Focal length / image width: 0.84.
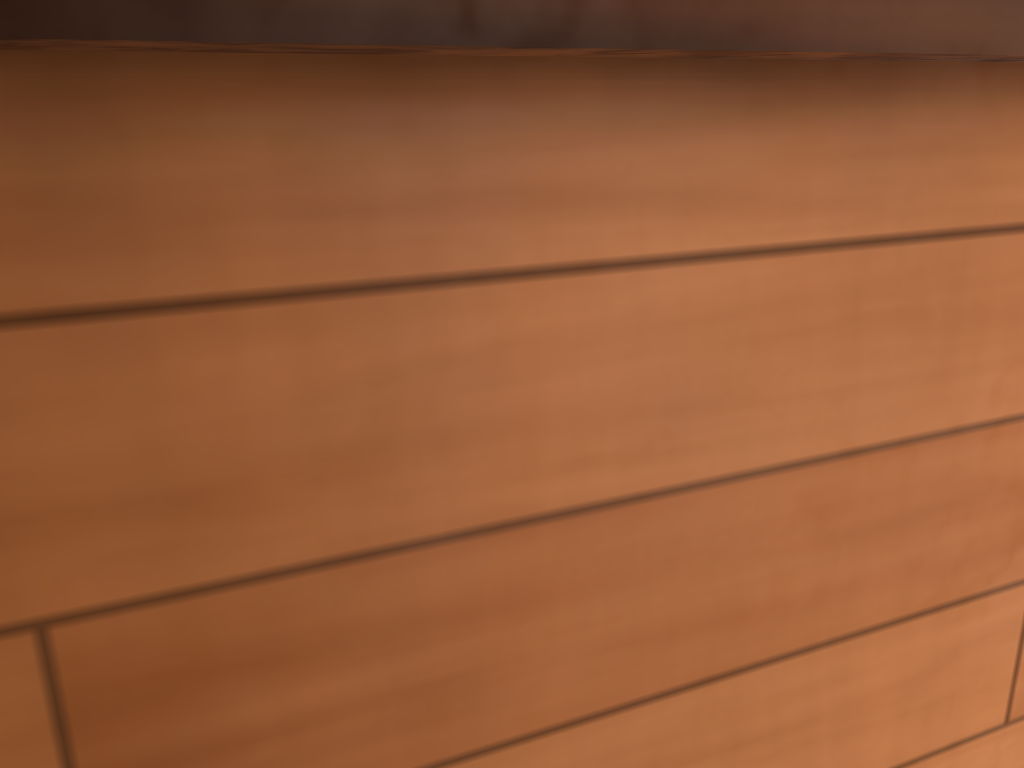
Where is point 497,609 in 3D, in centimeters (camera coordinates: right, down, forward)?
(-0.6, 10.0, 38.6)

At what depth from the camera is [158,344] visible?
0.299 m

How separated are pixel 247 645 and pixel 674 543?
0.199 metres

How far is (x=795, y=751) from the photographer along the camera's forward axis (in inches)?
19.56

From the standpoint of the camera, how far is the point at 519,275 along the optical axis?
1.137ft

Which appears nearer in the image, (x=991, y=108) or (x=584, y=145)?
(x=584, y=145)

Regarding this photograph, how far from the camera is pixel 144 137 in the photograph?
280 mm

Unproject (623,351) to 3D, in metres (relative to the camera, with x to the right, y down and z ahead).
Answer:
(0.048, -0.014, 0.376)

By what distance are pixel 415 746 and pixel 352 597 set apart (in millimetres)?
84

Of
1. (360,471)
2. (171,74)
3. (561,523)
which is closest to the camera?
(171,74)

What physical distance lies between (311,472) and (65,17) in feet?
0.586

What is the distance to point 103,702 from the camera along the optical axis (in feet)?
1.067

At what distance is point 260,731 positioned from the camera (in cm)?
35.5

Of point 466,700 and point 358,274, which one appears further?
point 466,700

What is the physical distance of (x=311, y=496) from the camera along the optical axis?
1.104 ft

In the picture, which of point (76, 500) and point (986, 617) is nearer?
point (76, 500)

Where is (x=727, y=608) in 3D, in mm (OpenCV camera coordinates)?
(110, 115, 444)

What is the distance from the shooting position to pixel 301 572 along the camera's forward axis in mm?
343

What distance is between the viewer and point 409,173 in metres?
0.318

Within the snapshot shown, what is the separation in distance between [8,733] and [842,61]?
16.83 inches

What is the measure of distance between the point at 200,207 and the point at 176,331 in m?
0.043

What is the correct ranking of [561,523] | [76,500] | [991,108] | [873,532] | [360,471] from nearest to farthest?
1. [76,500]
2. [360,471]
3. [561,523]
4. [991,108]
5. [873,532]

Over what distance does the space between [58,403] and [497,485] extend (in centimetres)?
16.9
